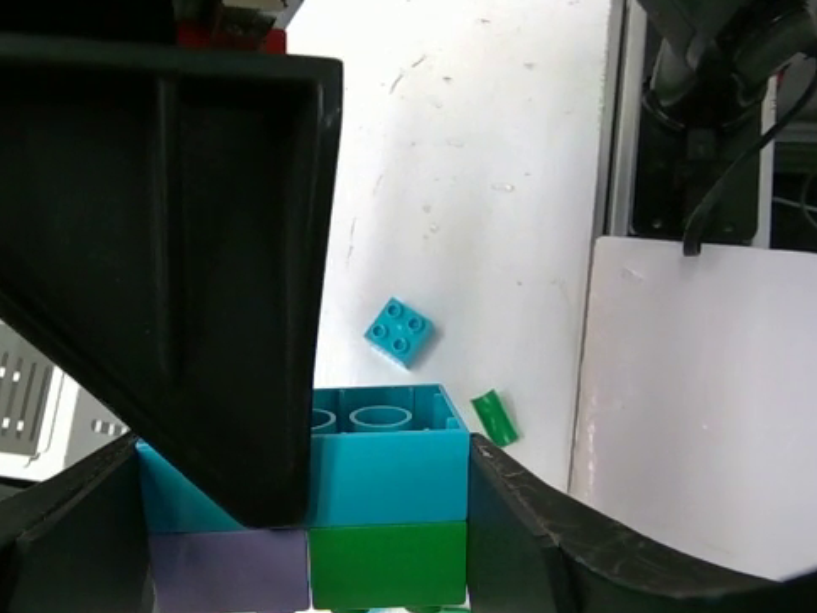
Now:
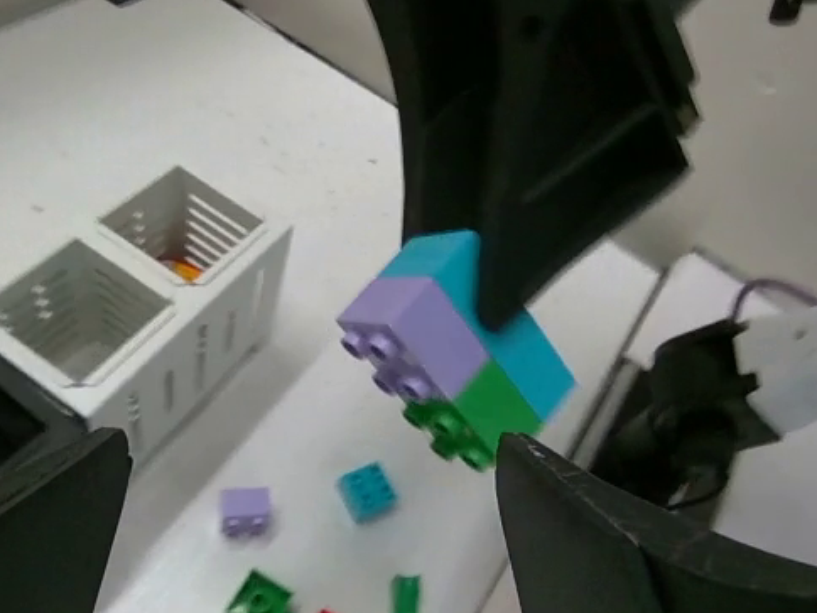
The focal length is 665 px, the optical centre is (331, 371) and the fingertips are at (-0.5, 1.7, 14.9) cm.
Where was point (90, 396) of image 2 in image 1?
[47, 460]
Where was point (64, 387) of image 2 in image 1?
[25, 466]
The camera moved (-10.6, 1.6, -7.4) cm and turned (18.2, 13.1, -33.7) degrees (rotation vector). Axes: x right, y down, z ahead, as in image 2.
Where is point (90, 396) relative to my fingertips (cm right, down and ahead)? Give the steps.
In image 1: (47, 460)
Lens distortion: small
Corrected for the turn = (47, 460) rotated by (-18.2, -13.1, 33.7) degrees = (-242, 441)
Disparity in x = -242 − 90 = -332 px
Pixels from centre = -242 − 331 = -573 px
Depth = (focal length × move right − pixels from centre × move ahead) ÷ disparity = (665 × (-10.6) − (-573) × (-7.4)) ÷ (-332) = (-7049 − 4240.2) ÷ (-332) = -11289.2 ÷ (-332) = 34.0 cm
Right of the camera = (x − centre x) × depth ÷ focal length = (90 − 331) × 34.0 ÷ 665 = -12.3 cm
Down from the camera = (y − centre y) × depth ÷ focal length = (396 − 371) × 34.0 ÷ 665 = 1.3 cm
From the fingertips = (right, down, depth) − fingertips = (-12.3, 1.3, 34.0) − (-0.5, 1.7, 14.9) = (-11.8, -0.4, 19.1) cm
Between the fingers? no
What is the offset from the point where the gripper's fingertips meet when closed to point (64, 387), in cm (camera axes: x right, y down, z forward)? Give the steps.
In image 1: (25, 466)
Lens distortion: small
Corrected for the turn = (25, 466) rotated by (-18.2, -13.1, 33.7) degrees = (-272, 432)
Disparity in x = -272 − 64 = -336 px
Pixels from centre = -272 − 331 = -603 px
Depth = (focal length × move right − pixels from centre × move ahead) ÷ disparity = (665 × (-10.6) − (-603) × (-7.4)) ÷ (-336) = (-7049 − 4462.2) ÷ (-336) = -11511.2 ÷ (-336) = 34.3 cm
Right of the camera = (x − centre x) × depth ÷ focal length = (64 − 331) × 34.3 ÷ 665 = -13.8 cm
Down from the camera = (y − centre y) × depth ÷ focal length = (387 − 371) × 34.3 ÷ 665 = 0.8 cm
From the fingertips = (right, down, depth) − fingertips = (-13.8, 0.8, 34.3) − (-0.5, 1.7, 14.9) = (-13.3, -0.9, 19.4) cm
Between the fingers? no
